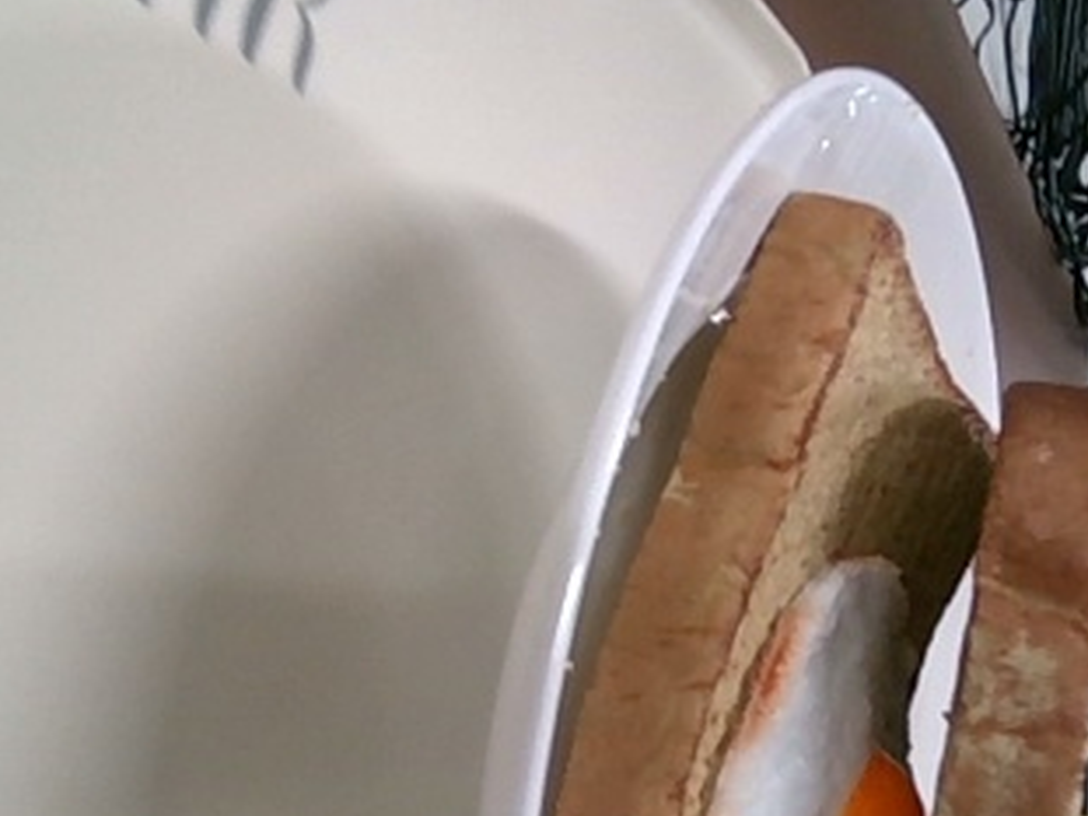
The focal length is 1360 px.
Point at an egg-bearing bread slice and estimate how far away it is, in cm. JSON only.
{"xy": [1009, 800], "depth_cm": 17.4}
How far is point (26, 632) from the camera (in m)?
0.157
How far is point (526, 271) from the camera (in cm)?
26.4
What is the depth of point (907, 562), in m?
0.212
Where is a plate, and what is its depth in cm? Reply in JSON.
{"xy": [844, 134], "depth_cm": 20.5}
